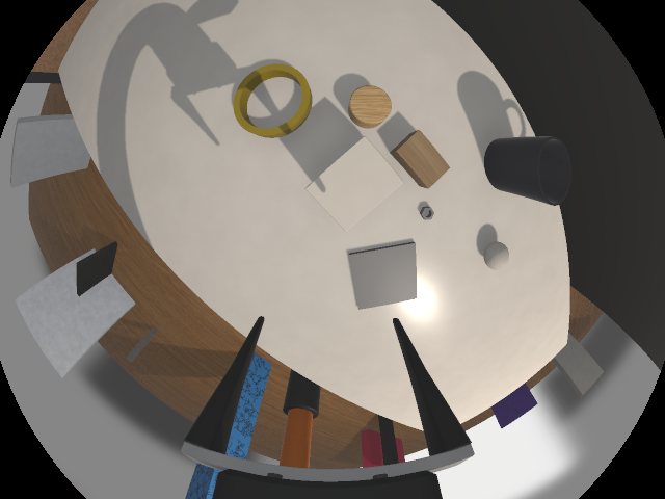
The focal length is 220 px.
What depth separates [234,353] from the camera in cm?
157.5

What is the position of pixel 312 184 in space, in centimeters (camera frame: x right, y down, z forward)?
(-1.8, -5.9, 19.2)

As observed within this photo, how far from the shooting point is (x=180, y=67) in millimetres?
187

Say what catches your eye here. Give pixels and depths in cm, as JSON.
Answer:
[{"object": "mug", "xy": [522, 167], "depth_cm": 16.5}, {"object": "cylinder", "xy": [369, 106], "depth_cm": 19.4}, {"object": "nut", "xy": [429, 215], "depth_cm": 26.5}, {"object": "tile", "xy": [384, 274], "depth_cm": 29.5}, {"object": "block", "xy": [420, 159], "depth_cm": 21.5}, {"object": "ball", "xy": [496, 256], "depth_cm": 25.0}]

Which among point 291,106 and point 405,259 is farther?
point 405,259

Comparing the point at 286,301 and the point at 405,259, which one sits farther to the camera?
the point at 286,301

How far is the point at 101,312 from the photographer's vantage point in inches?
41.88

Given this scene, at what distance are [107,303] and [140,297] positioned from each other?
0.370m

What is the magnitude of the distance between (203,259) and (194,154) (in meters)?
0.160

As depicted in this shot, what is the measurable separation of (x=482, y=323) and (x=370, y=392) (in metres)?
0.283

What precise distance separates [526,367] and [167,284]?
2.109m

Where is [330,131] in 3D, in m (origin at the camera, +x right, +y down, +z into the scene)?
(-0.002, -0.141, 0.235)

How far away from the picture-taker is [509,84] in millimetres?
306

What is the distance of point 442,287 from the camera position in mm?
309

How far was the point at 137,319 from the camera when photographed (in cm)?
154.2

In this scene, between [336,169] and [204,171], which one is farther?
[204,171]

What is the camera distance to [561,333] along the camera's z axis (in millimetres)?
377

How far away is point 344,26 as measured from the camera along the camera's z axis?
0.176 m
